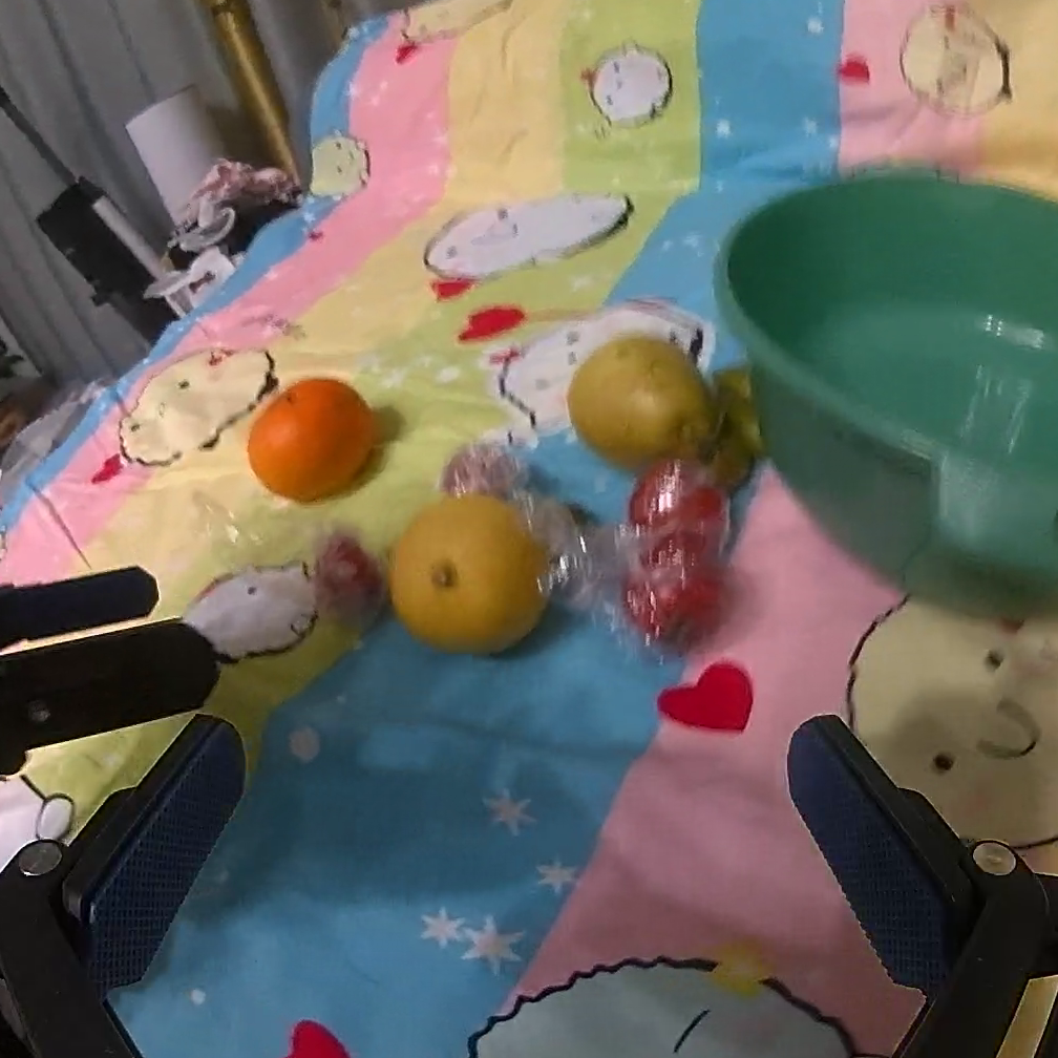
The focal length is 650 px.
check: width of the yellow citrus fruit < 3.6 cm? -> No
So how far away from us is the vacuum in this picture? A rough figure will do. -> About 106 cm.
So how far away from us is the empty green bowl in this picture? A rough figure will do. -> Maybe 22 cm.
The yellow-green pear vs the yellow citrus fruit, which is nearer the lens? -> I'd say the yellow citrus fruit.
